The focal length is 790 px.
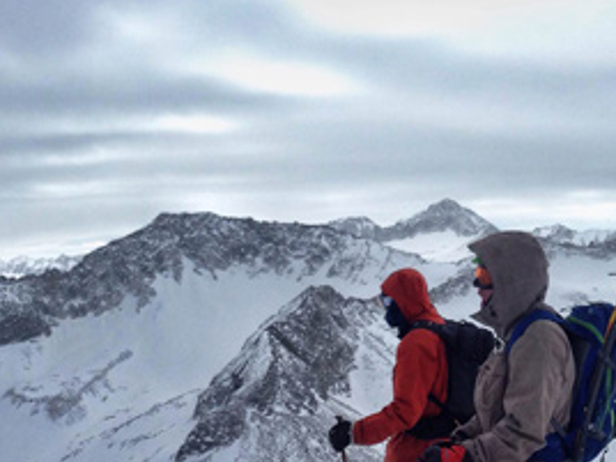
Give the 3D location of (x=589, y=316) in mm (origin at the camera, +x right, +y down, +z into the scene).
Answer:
(2855, 885, 7813)

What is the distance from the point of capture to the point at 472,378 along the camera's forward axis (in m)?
9.59

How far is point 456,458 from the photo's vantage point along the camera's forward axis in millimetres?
7810

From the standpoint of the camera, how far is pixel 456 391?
9.56 meters

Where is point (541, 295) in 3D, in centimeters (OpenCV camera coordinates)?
(241, 69, 798)

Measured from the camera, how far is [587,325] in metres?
7.73

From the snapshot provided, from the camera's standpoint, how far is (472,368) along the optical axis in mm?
9609

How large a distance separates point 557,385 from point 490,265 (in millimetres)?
1346

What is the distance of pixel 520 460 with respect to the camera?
23.7ft

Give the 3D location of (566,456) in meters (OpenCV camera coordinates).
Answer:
(2.58, 2.25, 7.68)

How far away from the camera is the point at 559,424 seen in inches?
302

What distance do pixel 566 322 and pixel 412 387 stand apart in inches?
81.2

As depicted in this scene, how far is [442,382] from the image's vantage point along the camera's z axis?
949 centimetres

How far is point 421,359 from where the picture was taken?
928 cm
